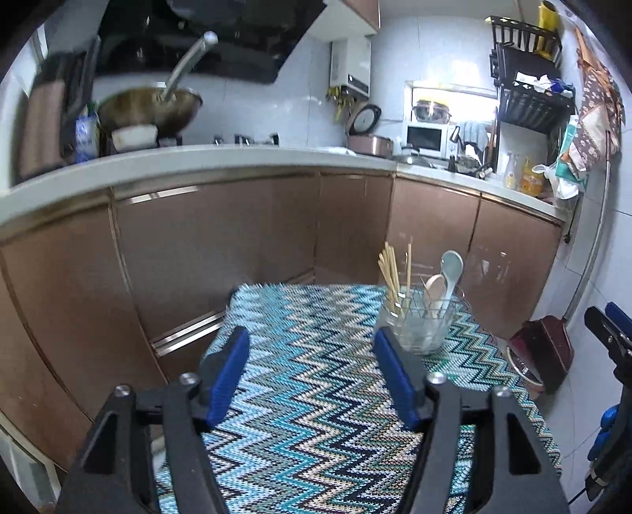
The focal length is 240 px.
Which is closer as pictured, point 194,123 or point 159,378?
point 159,378

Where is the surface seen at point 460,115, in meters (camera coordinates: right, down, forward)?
(1.047, -1.070, 1.230)

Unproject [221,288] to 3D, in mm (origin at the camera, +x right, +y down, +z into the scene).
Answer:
(-220, 52, 553)

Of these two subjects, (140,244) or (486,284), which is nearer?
(140,244)

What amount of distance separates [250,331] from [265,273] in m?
0.227

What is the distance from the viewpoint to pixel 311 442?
25.9cm

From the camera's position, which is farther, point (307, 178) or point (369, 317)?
point (307, 178)

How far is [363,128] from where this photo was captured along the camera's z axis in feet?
5.020

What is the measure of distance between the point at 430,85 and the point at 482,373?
5.997 ft

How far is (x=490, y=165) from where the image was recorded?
3.748 ft

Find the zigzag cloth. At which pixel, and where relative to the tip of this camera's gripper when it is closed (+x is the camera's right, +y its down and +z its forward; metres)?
(316, 395), offset (0.006, 0.161, 0.203)

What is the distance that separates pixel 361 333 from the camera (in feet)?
1.536

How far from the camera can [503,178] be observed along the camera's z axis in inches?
44.59

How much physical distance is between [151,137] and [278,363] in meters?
0.552

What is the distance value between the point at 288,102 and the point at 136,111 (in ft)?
3.225

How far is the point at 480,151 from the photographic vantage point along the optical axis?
1.082m

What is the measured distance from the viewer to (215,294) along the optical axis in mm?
545

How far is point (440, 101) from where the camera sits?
1.223 meters
